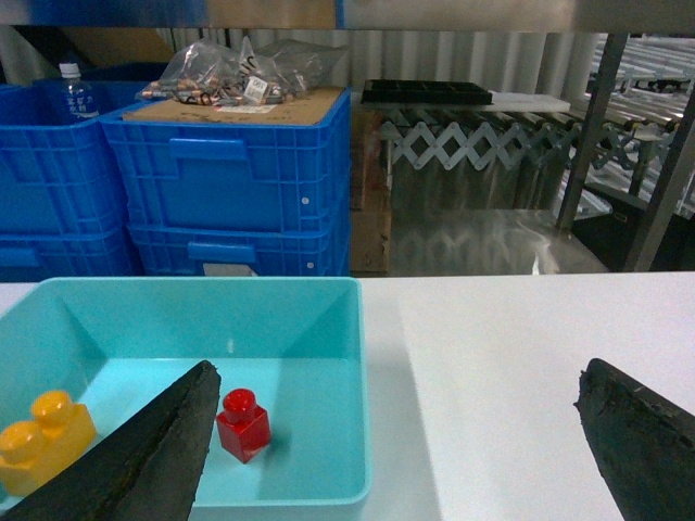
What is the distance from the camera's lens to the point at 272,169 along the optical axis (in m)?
0.610

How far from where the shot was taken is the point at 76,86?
854mm

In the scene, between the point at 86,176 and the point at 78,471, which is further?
the point at 86,176

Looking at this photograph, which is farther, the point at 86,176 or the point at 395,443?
the point at 86,176

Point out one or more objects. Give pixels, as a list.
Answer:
- blue box [354,381]

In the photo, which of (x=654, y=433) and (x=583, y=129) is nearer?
(x=654, y=433)

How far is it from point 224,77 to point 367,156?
0.399 metres

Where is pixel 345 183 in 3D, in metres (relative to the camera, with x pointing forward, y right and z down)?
(0.910, -0.016, -0.184)

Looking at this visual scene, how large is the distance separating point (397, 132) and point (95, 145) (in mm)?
1032

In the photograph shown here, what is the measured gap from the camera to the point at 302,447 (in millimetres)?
380

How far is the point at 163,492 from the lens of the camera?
76 millimetres

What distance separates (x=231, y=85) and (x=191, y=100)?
0.248 ft

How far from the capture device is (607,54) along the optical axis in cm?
114.1

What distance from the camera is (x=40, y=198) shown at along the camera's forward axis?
61.2cm

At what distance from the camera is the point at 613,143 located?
152.5 centimetres

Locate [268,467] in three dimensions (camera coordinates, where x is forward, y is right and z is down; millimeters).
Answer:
(363, -70, 163)

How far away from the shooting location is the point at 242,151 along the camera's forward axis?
0.585m

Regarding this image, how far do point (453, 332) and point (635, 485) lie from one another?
0.457 metres
